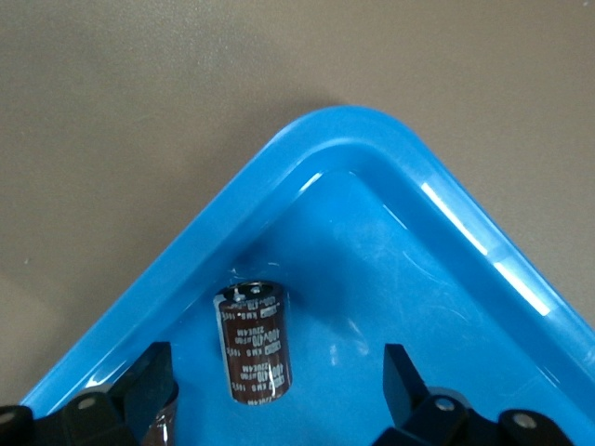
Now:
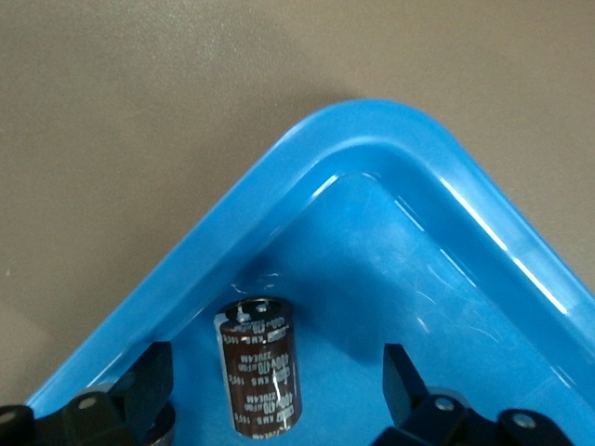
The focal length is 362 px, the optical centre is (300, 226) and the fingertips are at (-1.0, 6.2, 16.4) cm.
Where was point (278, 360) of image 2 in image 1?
[270, 334]
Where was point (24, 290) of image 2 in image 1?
[41, 277]
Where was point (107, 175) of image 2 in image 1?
[117, 172]
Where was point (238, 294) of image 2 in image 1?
[234, 278]
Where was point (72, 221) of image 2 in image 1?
[85, 214]
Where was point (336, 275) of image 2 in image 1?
[322, 261]
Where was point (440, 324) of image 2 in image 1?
[415, 304]
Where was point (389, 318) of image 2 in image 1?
[369, 298]
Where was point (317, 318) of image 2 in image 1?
[305, 299]
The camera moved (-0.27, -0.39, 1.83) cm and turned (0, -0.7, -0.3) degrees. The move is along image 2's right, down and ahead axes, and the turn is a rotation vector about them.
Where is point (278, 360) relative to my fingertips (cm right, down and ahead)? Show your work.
Match in image 1: (270, 334)
Lens distortion: small
With the camera's turn undone = (270, 334) rotated by (0, 0.7, 0.3) degrees = (274, 334)
Disparity in y = 334 - 360 = -26 px
Pixels from centre = 334 - 226 = 108 px
Depth = (focal length * move down - pixels from centre * move ahead) / disparity = (362 * (-0.39) - 108 * 1.83) / (-26) = (-141.18 - 197.64) / (-26) = -338.82 / (-26) = 13.0 cm
Right of the camera = (x - centre x) * depth / focal length = (278 - 300) * 13.0 / 362 = -0.8 cm
Down from the camera = (y - centre y) * depth / focal length = (360 - 226) * 13.0 / 362 = 4.8 cm
Offset = (right, down, depth) - fingertips = (-0.8, 4.8, 13.0) - (-1.0, 6.2, 16.4) = (0.2, -1.4, -3.4) cm
Is that point where the fingertips would close? maybe
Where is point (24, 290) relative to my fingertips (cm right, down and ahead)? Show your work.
Match in image 1: (41, 277)
Lens distortion: small
With the camera's turn undone = (41, 277) rotated by (0, 0.7, 0.3) degrees = (47, 275)
Disparity in x = 47 - 24 = 23 px
Pixels from centre = 47 - 300 = -253 px
Depth = (focal length * move right - pixels from centre * move ahead) / disparity = (362 * (-0.27) - (-253) * 1.83) / 23 = (-97.74 - (-462.99)) / 23 = 365.25 / 23 = 15.9 cm
Right of the camera ≈ -12.3 cm
Down from the camera ≈ 2.8 cm
Offset = (right, down, depth) - fingertips = (-12.3, 2.8, 15.9) - (-1.0, 6.2, 16.4) = (-11.3, -3.4, -0.5) cm
Is that point where the fingertips would close? no
